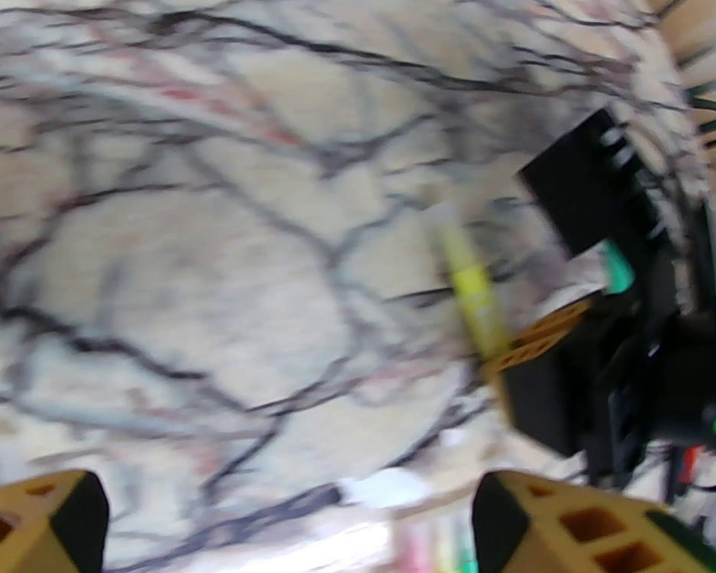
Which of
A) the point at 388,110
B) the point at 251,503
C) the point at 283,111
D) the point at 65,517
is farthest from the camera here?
the point at 388,110

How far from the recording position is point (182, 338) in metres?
0.192

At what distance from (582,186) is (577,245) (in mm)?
24

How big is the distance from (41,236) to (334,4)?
19.6cm

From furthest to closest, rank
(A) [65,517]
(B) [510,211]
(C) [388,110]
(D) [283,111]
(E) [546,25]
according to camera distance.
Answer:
(E) [546,25] > (B) [510,211] > (C) [388,110] > (D) [283,111] > (A) [65,517]

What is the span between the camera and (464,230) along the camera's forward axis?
10.93 inches

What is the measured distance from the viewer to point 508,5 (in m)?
0.344

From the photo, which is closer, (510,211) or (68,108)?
(68,108)

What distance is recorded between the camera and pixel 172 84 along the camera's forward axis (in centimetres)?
20.1

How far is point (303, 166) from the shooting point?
0.754 feet

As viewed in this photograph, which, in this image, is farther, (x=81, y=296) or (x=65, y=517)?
(x=81, y=296)

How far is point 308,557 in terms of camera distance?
20.9cm

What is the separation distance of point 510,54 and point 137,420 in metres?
0.329

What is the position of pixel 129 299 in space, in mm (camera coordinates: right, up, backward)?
(-87, -6, -183)

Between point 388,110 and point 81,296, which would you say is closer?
point 81,296

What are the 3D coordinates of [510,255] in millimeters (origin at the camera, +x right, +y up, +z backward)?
(90, 17, -295)

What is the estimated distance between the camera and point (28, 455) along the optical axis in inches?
6.09

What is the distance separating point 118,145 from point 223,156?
46 millimetres

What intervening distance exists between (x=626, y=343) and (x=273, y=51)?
0.680ft

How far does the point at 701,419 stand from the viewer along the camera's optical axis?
164 mm

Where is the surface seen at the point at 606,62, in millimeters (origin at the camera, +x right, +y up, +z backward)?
(252, 209, -421)

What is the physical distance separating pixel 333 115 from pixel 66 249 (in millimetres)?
140

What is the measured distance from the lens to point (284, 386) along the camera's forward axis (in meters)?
0.213
